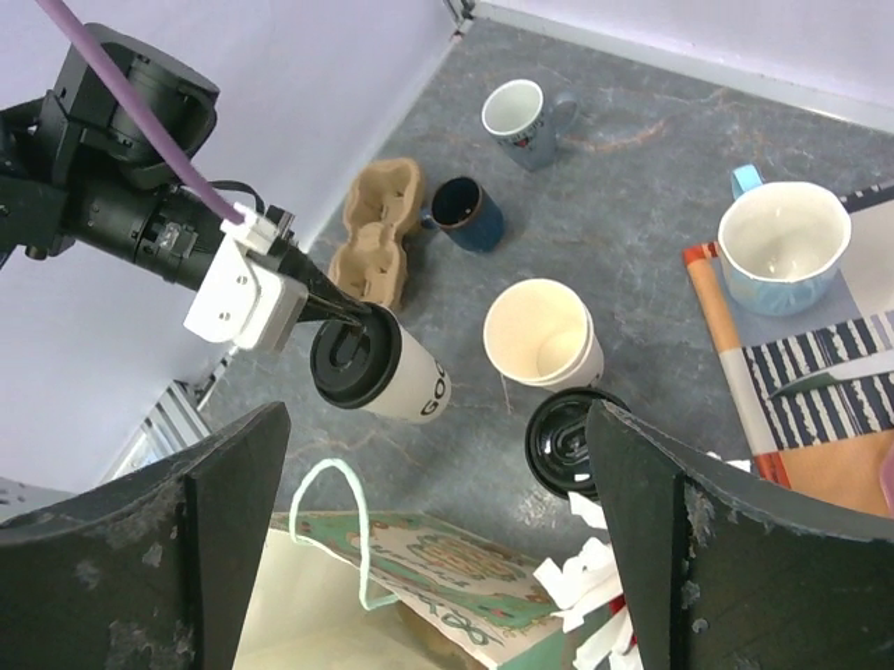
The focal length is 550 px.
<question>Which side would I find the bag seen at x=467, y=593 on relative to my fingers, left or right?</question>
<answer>right</answer>
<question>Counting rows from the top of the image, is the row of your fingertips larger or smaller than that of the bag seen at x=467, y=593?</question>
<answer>smaller</answer>
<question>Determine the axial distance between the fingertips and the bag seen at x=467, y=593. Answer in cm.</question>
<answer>1.9 cm</answer>
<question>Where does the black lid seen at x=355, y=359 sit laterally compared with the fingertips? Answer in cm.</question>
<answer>6.7 cm left</answer>
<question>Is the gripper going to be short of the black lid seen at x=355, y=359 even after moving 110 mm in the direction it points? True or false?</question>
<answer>true</answer>
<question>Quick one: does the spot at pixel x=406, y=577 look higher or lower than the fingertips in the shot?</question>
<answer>lower</answer>
